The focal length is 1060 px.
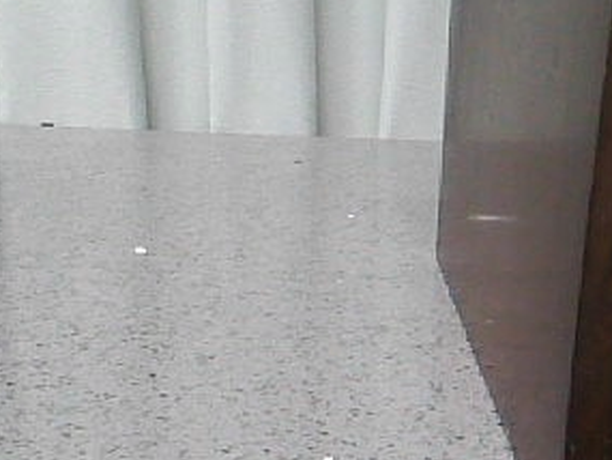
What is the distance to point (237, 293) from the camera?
18.46 inches

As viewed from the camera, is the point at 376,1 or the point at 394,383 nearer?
the point at 394,383

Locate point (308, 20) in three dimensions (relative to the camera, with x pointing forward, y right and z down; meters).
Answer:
(0.747, 0.002, -0.145)

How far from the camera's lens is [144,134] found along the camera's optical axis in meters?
0.753

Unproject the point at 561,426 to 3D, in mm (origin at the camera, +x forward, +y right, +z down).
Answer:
(273, 67, 52)

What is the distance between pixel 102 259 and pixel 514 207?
23.6 cm

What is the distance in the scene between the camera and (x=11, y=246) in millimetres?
525

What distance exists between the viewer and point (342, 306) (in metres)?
0.456

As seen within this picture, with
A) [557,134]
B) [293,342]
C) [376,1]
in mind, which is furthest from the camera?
[376,1]

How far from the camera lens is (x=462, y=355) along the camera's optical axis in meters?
0.406

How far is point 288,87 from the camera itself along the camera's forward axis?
0.757m

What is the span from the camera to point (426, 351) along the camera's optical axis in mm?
410

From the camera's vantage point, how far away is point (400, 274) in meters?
0.495

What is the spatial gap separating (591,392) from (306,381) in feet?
0.460

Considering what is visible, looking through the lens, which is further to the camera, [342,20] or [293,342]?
[342,20]

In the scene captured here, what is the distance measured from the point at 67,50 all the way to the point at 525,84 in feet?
1.616

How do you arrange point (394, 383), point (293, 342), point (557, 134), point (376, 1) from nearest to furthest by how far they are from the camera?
1. point (557, 134)
2. point (394, 383)
3. point (293, 342)
4. point (376, 1)

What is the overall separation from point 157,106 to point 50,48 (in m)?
0.080

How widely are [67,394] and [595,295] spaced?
19.7cm

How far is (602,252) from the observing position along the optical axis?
25.5cm

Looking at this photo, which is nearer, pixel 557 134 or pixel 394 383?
pixel 557 134

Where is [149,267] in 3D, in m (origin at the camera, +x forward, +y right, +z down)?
(0.498, -0.072, 0.018)

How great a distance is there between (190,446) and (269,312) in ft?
0.379
